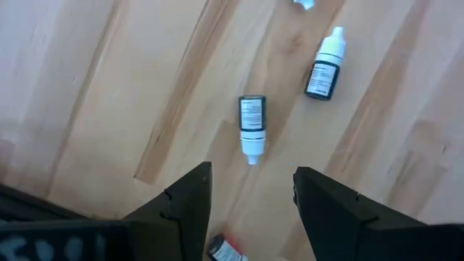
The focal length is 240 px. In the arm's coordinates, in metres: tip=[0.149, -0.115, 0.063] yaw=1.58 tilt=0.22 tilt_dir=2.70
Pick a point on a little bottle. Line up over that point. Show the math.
Little bottle: pixel (251, 129)
Spot straight below the gripper: (239, 146)
Error right in the picture ≈ 0.007 m
Error up in the picture ≈ 0.014 m
Picture right, in the arm's axes = (cos(yaw), sin(yaw)) = (cos(1.58), sin(1.58)) = (-0.009, 1.000)
Picture up, in the arm's axes = (-sin(yaw), cos(yaw)) = (-1.000, -0.009)
Move = error right * picture right + error up * picture up = 0.007 * (-0.009, 1.000) + 0.014 * (-1.000, -0.009) = (-0.014, 0.007) m
Goal = tip + move = (0.149, -0.115) + (-0.014, 0.007) = (0.135, -0.108) m
Length of the move = sqrt((-0.014)^2 + 0.007^2) = 0.016 m
Already lined up (within 0.02 m)? 0.016 < 0.02, so yes
